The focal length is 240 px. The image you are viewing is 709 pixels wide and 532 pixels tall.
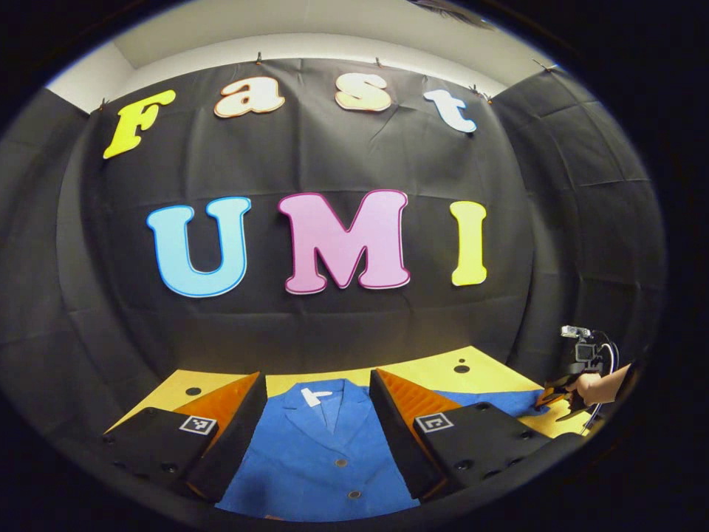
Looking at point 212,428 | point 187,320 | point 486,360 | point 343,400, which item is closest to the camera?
point 212,428

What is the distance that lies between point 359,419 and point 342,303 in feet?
1.195

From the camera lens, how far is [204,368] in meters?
0.619

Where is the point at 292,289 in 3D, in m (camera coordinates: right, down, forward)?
(-0.169, 0.073, 0.631)

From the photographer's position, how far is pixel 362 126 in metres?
0.632

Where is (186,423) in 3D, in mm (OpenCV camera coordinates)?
(-60, 70, 53)

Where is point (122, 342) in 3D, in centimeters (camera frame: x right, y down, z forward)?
(-82.0, 32.3, 49.6)

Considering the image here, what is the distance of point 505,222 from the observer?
2.498 ft

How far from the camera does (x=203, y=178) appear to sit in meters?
0.531

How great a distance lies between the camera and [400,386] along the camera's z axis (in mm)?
120

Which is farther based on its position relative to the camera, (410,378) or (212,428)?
(410,378)

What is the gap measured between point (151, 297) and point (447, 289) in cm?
95.8

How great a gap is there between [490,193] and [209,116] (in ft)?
3.340

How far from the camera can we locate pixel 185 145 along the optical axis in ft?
1.617

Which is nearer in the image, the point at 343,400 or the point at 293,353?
the point at 343,400

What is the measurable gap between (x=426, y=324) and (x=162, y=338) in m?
0.902

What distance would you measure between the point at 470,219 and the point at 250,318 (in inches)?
30.90

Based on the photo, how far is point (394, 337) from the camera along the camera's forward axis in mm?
727

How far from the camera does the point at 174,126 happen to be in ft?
1.529

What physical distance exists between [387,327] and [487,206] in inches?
23.65

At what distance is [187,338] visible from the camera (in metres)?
0.587

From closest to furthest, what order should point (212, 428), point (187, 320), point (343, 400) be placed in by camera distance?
1. point (212, 428)
2. point (343, 400)
3. point (187, 320)
